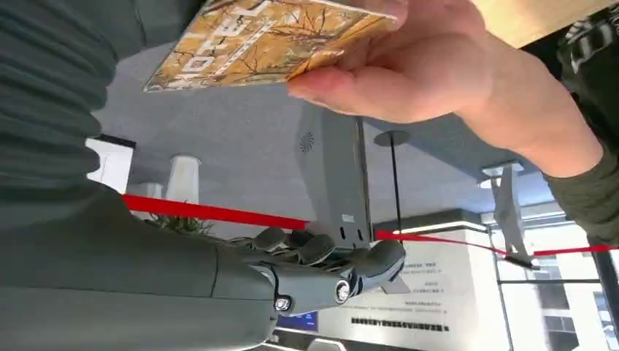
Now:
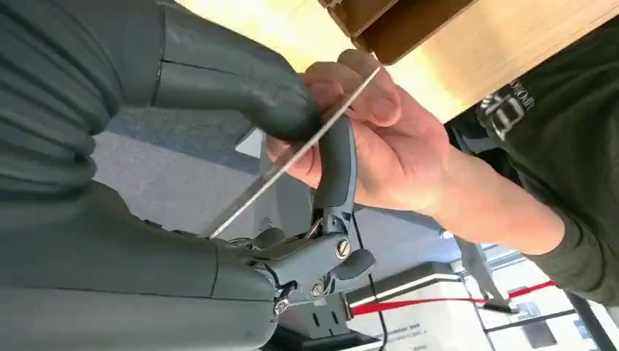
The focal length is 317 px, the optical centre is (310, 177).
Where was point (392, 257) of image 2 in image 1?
[422, 197]
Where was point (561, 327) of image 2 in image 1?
[578, 294]
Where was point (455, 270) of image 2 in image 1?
[483, 222]
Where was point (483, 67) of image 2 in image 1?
out of view
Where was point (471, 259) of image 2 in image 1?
[504, 212]
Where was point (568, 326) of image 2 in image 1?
[586, 294]
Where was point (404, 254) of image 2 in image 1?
[436, 196]
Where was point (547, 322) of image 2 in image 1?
[565, 286]
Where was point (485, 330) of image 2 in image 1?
[499, 282]
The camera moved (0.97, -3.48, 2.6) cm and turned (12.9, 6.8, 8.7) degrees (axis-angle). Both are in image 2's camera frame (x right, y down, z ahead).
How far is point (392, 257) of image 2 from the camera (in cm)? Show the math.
Match in image 1: (422, 197)
Lens distortion: small
Without the rotation = (422, 197) rotated by (-12.9, -6.8, -8.7) degrees = (391, 254)
Parallax in y = 254 - 257 = -3 px, too small to triangulate
Depth ≈ 424.9 cm
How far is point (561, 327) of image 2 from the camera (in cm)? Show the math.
Match in image 1: (578, 294)
Lens distortion: small
Without the rotation = (578, 294) rotated by (-12.9, -6.8, -8.7) degrees = (560, 326)
Parallax in x = 560 - 561 = -1 px, too small to triangulate
Depth ≈ 406.3 cm
